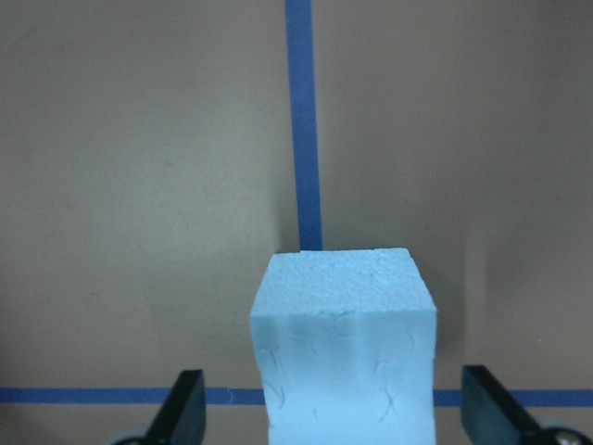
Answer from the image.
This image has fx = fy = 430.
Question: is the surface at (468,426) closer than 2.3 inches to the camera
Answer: no

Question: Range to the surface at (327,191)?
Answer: 7.2 inches

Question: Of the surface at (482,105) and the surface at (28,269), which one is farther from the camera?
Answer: the surface at (28,269)

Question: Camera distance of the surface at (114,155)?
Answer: 7.4 inches

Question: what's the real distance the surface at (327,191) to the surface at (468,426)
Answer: 4.0 inches

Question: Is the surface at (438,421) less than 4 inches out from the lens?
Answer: no

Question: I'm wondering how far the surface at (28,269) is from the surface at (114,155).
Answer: 3.0 inches

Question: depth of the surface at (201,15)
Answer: 6.6 inches

